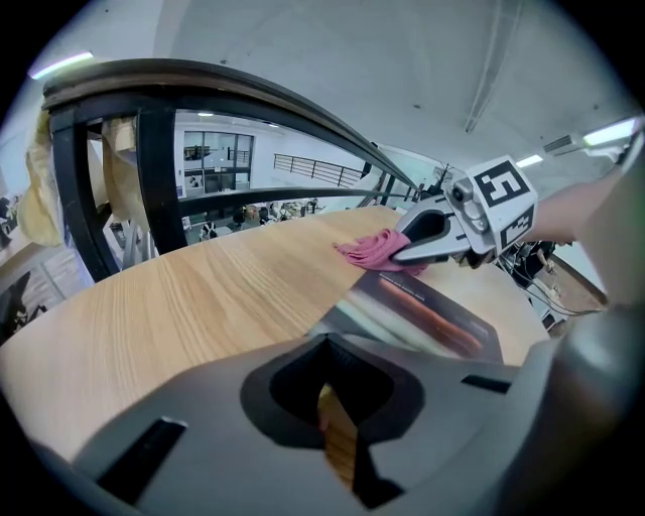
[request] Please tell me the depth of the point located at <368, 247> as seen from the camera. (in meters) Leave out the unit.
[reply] 0.192
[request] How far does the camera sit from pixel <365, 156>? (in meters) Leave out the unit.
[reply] 0.589
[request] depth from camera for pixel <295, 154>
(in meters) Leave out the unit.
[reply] 5.623
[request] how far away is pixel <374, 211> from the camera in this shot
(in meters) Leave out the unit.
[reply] 0.563
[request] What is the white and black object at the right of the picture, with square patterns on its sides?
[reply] Another gripper with printed markers
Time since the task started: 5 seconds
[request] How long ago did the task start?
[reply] The task started 5 seconds ago.
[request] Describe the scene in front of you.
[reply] You are looking over a light wooden tabletop in a large indoor space with white walls and ceiling lights. A second gripper reaches in from the right and holds a pink cloth, near a dark, flat item with a printed picture. A black railing-like frame curves along the far side of the table, with a busy room beyond it.
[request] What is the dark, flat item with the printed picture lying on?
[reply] It is lying on the wooden tabletop.
